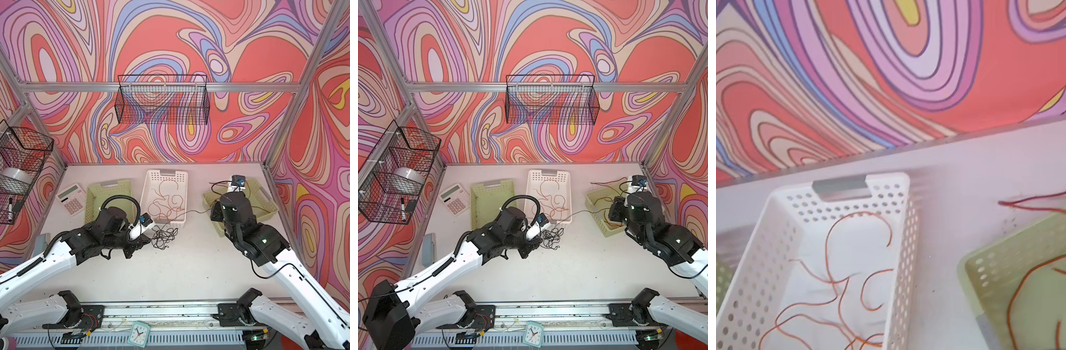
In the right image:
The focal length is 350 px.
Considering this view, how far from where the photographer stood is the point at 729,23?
0.588 meters

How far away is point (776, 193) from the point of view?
54.1 centimetres

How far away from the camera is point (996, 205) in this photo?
496mm

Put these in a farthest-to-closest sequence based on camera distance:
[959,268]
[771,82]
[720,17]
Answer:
[771,82] > [720,17] > [959,268]

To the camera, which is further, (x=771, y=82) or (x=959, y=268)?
(x=771, y=82)

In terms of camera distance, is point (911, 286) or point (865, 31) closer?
point (911, 286)

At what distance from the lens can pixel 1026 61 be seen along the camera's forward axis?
55.1 cm

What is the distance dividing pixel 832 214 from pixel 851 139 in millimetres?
182

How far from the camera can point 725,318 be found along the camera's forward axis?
16.94 inches

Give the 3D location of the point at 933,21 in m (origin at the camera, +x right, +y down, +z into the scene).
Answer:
(0.067, -0.204, 0.538)

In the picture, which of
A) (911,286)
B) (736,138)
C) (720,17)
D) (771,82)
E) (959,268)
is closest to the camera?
(959,268)

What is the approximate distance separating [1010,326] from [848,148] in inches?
17.57

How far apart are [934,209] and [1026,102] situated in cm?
24.5

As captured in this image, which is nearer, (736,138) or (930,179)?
(930,179)

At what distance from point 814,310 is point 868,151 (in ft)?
1.020

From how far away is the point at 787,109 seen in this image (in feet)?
2.185

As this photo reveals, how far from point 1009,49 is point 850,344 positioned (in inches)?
17.91

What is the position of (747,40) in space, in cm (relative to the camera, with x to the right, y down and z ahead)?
(-20.0, -17.8, 59.9)

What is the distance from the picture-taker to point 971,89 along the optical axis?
596mm

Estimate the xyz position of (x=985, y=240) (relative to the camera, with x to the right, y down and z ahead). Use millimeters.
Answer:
(131, 85, 463)

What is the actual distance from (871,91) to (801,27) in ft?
0.415

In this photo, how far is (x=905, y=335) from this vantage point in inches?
15.75

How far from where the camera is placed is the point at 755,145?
0.726m
